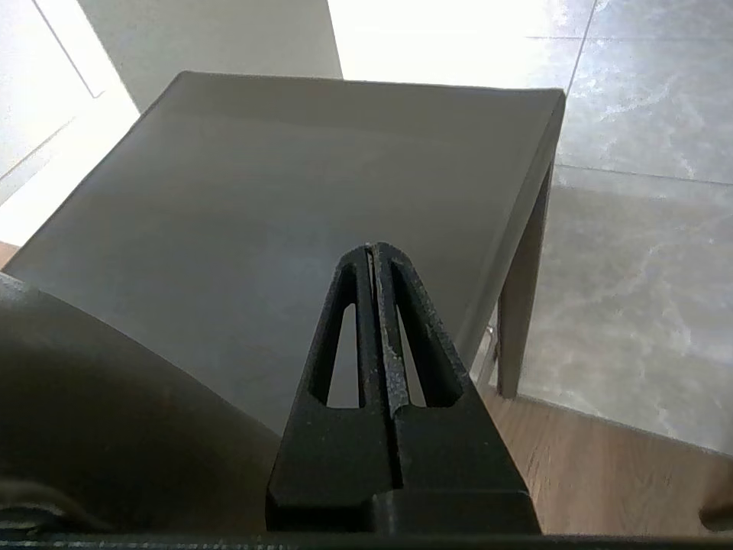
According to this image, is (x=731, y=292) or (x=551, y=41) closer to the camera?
(x=731, y=292)

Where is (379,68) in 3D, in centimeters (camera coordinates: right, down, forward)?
(4.5, -67.4, 160.3)

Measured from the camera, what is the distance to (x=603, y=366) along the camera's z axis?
0.87m

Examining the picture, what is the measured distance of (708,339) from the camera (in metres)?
0.88

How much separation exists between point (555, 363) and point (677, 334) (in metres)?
0.22

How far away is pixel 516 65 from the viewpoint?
1500mm

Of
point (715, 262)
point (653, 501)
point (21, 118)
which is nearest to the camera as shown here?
point (653, 501)

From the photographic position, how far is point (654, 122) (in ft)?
4.10

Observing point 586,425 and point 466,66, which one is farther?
point 466,66

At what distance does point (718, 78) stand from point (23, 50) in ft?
6.57

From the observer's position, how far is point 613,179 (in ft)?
3.78

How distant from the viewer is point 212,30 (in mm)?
796

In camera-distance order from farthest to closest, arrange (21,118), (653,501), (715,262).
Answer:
(21,118) → (715,262) → (653,501)

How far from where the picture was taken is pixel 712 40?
142.9cm

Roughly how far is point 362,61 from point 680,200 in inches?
41.29

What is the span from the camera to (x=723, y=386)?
0.82 meters

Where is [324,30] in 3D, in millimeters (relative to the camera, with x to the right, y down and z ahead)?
(-95, -556, 1106)

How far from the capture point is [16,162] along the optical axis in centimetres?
152.3

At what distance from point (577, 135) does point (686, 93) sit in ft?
1.04

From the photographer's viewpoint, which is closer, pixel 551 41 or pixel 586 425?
pixel 586 425

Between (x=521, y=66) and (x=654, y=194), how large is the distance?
62.1 centimetres

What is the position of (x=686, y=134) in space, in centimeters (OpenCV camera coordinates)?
(76.1, -33.6, 120.7)

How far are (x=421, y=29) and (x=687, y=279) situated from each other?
1234 millimetres
